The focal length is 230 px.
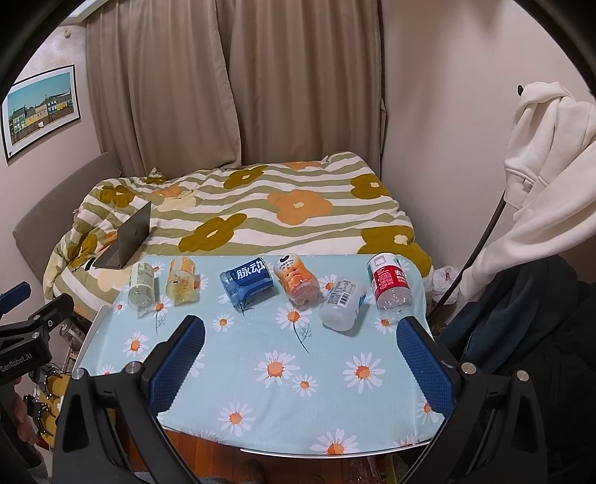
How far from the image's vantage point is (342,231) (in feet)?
2.411

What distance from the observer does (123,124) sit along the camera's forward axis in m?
1.132

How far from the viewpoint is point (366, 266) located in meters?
0.477

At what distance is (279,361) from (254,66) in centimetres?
158.8

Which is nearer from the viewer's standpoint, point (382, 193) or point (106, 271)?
point (106, 271)

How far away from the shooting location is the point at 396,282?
361 mm

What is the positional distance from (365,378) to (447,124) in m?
0.926

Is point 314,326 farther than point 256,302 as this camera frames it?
No

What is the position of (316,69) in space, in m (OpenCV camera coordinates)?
(0.118, -1.216, 1.136)

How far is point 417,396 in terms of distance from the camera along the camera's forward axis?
0.261 m

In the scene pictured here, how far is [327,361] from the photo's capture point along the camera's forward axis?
32.7 centimetres

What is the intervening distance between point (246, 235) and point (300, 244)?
0.774 feet

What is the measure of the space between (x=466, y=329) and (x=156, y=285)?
62.6 centimetres

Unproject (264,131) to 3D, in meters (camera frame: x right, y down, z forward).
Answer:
(-0.234, -0.844, 1.412)

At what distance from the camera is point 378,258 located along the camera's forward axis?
16.40 inches

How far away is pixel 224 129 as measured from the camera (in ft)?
4.193

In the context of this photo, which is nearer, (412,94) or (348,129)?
(412,94)

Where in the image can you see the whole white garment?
(540,149)
